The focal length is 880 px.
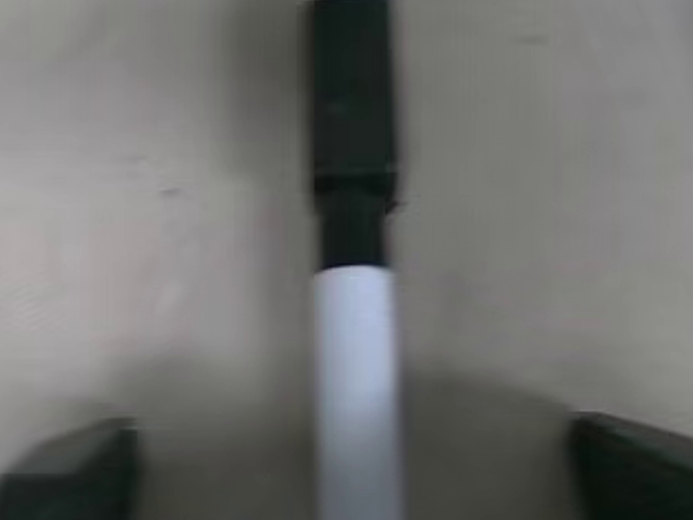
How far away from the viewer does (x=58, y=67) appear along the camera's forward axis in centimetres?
13.0

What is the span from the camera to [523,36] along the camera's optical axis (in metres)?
0.13

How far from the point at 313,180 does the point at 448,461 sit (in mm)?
38

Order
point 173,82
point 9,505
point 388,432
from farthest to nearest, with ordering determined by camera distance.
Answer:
point 173,82 > point 388,432 > point 9,505

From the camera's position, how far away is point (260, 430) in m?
0.11

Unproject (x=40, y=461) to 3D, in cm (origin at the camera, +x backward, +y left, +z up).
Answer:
(-8.4, 3.1, -2.0)

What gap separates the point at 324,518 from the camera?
9.3 centimetres

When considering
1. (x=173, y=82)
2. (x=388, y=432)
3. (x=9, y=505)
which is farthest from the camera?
(x=173, y=82)

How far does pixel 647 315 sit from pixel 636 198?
0.055 feet

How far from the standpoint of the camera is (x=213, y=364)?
11.4 cm

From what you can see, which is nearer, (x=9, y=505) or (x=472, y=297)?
(x=9, y=505)

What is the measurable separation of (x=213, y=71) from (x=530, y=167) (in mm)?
46

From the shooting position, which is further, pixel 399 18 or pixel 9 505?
pixel 399 18

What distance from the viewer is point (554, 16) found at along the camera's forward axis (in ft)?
0.43

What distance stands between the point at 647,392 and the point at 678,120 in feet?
0.13

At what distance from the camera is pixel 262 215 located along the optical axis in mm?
121

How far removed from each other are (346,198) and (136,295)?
0.04 m

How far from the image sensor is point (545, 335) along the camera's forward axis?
0.12 meters

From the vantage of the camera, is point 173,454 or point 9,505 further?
point 173,454

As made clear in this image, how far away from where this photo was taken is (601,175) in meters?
0.12

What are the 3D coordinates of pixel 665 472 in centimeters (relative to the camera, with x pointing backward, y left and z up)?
(-8.2, -3.0, -2.0)

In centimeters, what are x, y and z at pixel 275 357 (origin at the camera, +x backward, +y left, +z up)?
(-11.4, 0.9, -1.3)
